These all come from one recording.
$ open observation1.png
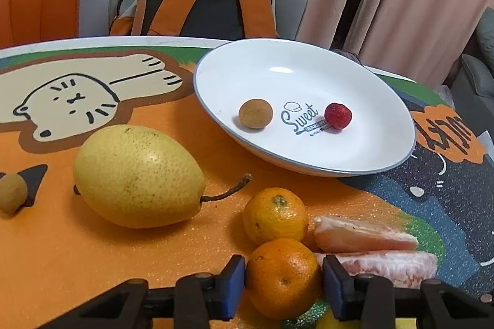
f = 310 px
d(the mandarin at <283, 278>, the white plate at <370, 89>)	0.250 metres.
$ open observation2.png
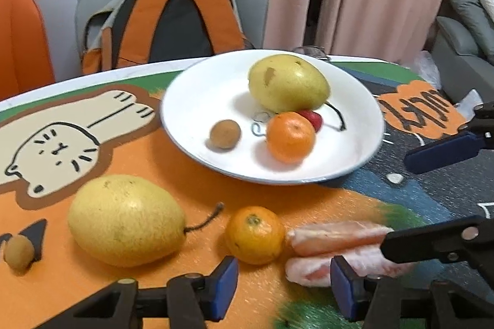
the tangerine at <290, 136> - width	0.041 metres.
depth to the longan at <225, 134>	0.258 metres.
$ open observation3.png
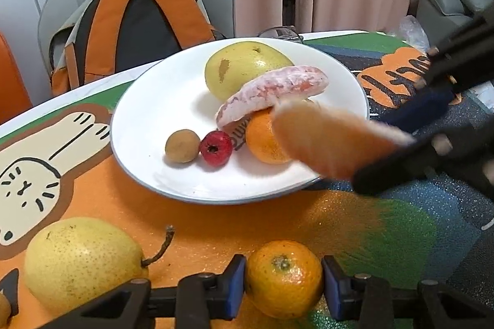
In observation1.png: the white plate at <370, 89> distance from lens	0.317 metres.
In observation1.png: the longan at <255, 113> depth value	0.246 metres.
